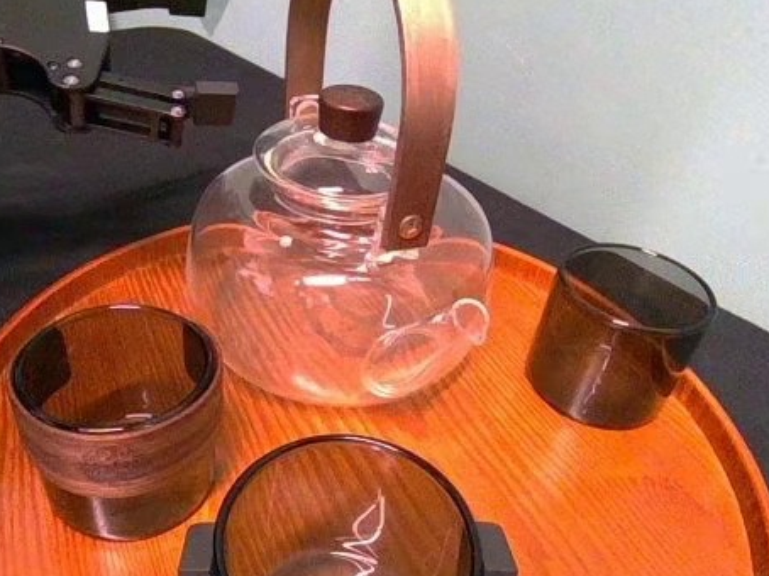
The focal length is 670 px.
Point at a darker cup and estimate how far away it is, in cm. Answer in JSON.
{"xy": [597, 385], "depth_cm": 29.0}
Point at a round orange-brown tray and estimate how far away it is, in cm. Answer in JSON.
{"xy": [649, 520], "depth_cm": 26.1}
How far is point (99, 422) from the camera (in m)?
0.273
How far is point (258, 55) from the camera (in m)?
0.684
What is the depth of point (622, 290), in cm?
31.3
